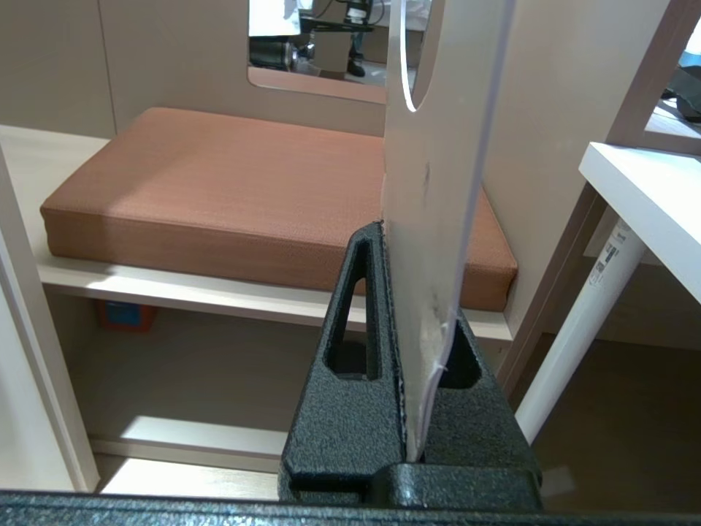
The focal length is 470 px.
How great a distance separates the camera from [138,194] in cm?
68.4

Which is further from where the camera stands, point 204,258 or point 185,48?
point 185,48

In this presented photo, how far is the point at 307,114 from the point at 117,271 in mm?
522

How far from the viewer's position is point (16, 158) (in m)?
0.914

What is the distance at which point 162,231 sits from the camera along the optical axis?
25.91 inches

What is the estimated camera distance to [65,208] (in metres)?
0.645

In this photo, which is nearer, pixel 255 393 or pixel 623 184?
pixel 623 184

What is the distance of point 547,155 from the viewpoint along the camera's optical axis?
2.141 feet

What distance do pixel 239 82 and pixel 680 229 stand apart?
0.843 metres

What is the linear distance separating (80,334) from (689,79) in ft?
3.660

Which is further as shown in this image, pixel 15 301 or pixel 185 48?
pixel 185 48

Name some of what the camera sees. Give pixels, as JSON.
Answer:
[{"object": "sign", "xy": [434, 182]}]

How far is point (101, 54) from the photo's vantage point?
94.0cm

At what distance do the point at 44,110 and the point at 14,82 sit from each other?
72 mm

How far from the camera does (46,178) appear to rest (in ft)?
2.839

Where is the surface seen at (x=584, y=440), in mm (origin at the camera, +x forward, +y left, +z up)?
(1078, -530, -402)

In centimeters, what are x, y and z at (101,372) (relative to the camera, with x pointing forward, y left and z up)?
(94.6, 50.7, -22.2)

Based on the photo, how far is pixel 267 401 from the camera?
0.965 meters
